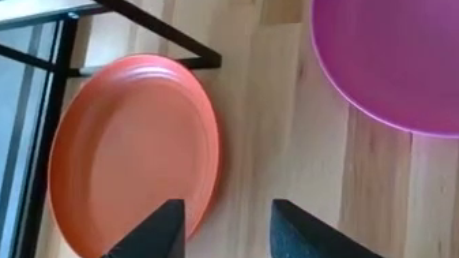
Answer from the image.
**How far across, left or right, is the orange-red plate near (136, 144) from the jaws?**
6.5 centimeters left

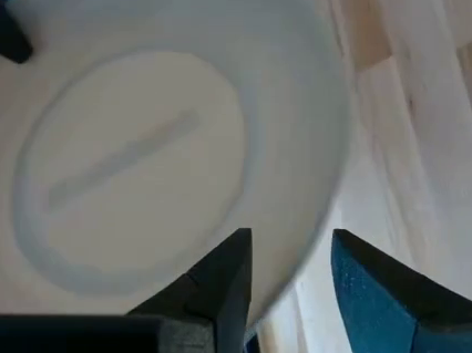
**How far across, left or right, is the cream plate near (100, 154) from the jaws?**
9.3 centimeters left

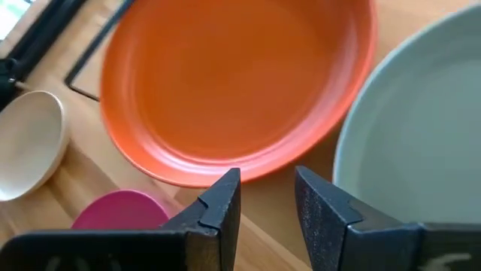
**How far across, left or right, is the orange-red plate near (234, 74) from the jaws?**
1.9 centimeters left

